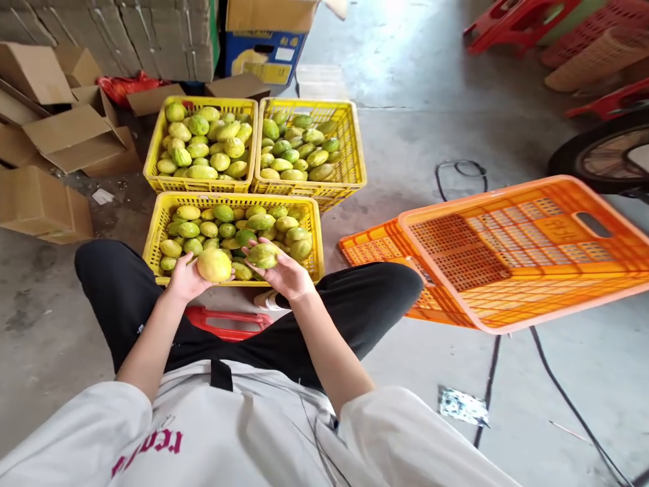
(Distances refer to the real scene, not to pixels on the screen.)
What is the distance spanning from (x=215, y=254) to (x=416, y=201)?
1.07 meters

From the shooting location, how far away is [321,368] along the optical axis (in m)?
0.35

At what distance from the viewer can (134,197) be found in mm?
667

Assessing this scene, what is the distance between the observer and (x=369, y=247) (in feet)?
2.81

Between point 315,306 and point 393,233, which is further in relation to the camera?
point 393,233

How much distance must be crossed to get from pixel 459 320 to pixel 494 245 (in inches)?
27.11

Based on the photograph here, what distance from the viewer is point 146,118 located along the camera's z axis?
2.404 ft

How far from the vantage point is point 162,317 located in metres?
0.27

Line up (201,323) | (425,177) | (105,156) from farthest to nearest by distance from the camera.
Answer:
(425,177) → (105,156) → (201,323)

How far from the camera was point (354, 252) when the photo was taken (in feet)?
3.00

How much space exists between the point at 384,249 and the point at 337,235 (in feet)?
0.72

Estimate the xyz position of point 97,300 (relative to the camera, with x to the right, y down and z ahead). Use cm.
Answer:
(-37.1, 13.6, 24.1)

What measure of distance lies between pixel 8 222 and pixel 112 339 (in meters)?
0.60

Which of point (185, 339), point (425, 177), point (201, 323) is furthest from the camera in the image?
point (425, 177)

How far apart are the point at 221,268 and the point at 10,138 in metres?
1.21

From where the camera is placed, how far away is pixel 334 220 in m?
1.00

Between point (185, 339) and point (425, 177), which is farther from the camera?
point (425, 177)

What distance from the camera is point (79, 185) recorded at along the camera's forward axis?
0.57 m

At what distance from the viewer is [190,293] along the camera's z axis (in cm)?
31.0

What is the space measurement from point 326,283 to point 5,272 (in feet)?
3.97

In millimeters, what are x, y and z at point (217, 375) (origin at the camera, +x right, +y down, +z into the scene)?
(-138, 249, 264)

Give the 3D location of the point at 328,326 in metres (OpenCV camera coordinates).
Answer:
(0.004, 0.178, 0.381)
